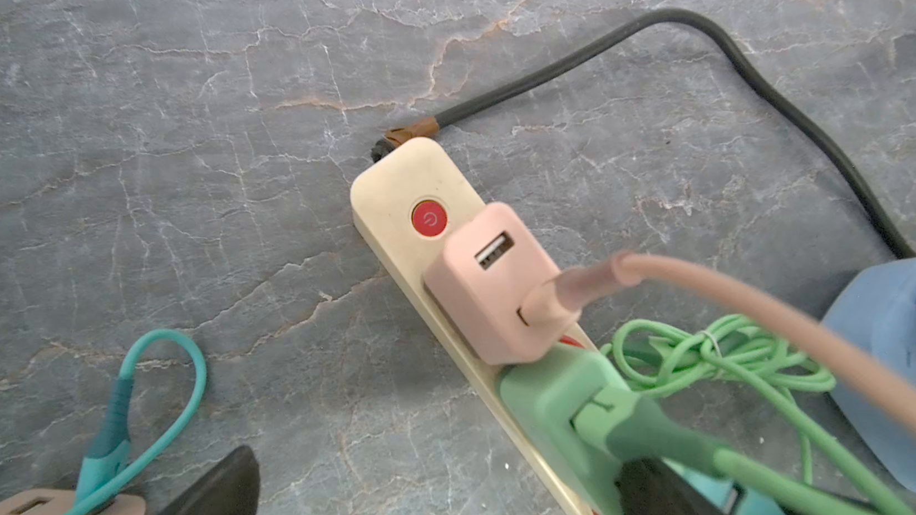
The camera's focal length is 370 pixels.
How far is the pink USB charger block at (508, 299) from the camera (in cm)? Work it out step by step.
Actual size ≈ 4.0 cm
Opposite edges: (455, 230), (547, 350)
Size in the image = sqrt((547 - 455)^2 + (350 - 230)^2) = 151 px
Distance from the camera = focal length * actual size / size in the image = 370 * 4.0 / 151 = 9.8 cm
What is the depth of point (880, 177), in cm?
25.5
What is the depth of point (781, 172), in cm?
23.8
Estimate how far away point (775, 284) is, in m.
0.22
